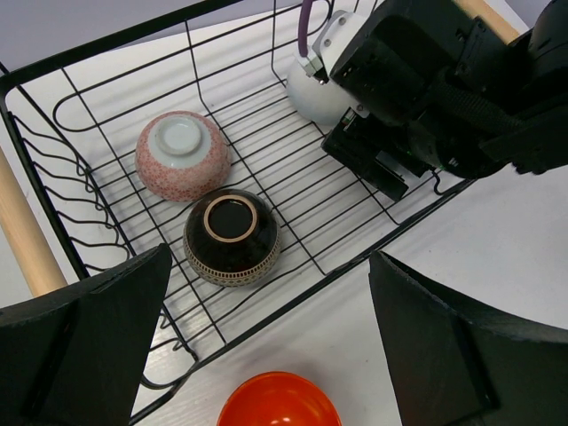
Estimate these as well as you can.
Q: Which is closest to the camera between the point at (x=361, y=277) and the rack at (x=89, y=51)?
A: the rack at (x=89, y=51)
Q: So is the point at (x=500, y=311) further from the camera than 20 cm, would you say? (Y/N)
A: N
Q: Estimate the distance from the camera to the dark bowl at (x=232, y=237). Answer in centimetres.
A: roughly 34.5 cm
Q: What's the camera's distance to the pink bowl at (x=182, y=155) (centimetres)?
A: roughly 38.5 cm
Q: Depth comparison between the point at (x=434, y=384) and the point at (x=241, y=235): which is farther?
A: the point at (x=241, y=235)
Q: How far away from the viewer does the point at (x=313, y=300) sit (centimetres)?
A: roughly 41.8 cm
